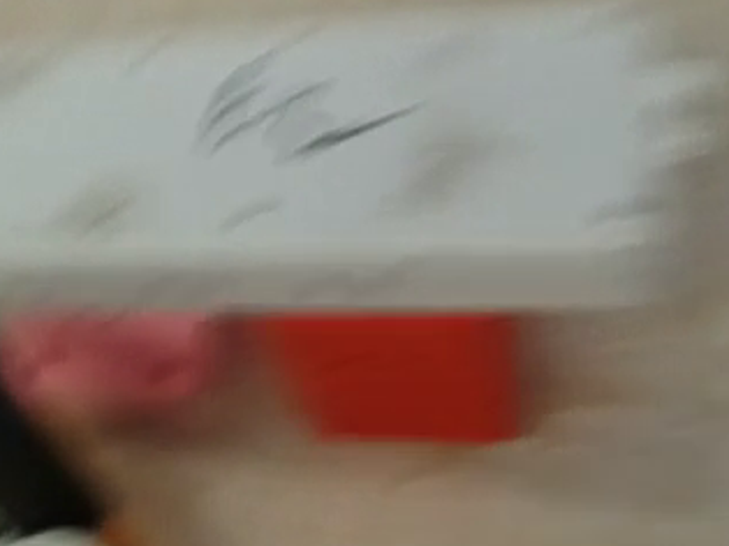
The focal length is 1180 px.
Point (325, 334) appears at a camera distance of 29.0 centimeters.
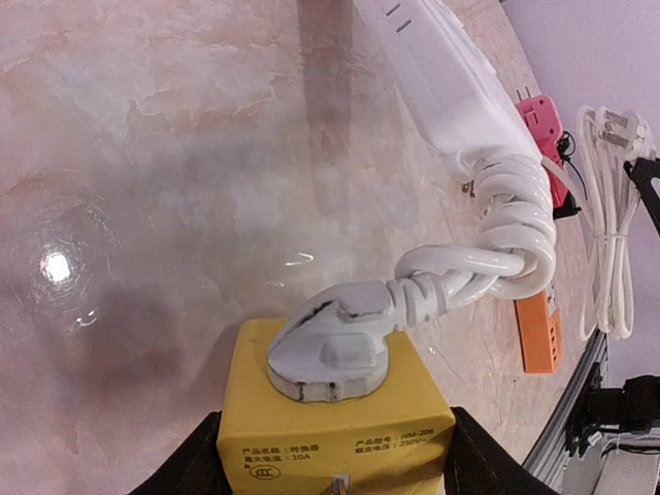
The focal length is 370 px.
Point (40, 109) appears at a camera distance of 11.5 centimeters.
